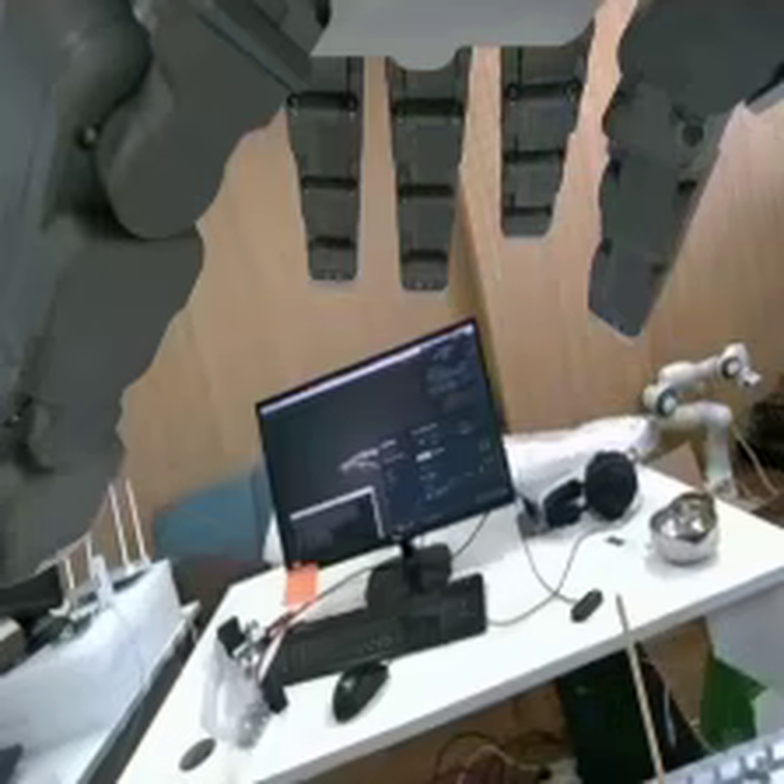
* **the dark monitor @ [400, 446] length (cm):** 52.5
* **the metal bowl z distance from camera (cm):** 82.7
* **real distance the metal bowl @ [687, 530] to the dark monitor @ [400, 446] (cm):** 57.1
